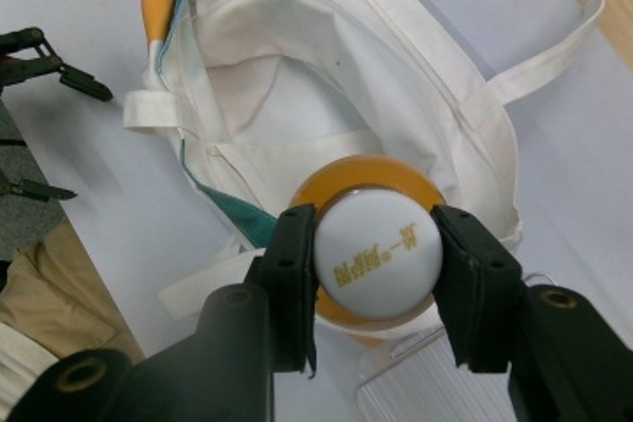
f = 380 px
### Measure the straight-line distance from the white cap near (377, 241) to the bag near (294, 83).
28.2cm

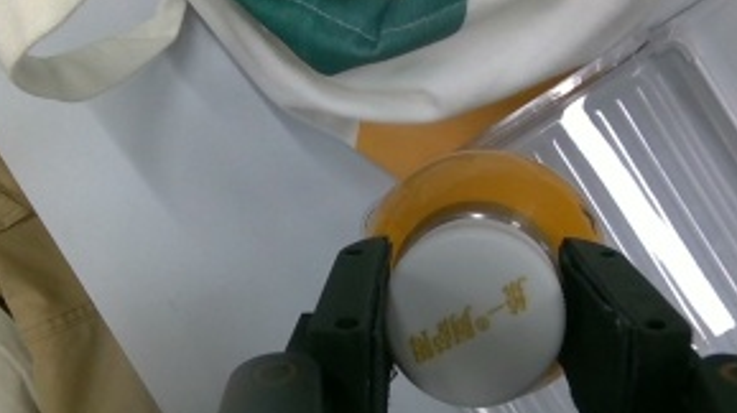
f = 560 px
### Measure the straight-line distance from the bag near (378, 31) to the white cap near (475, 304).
11.1cm

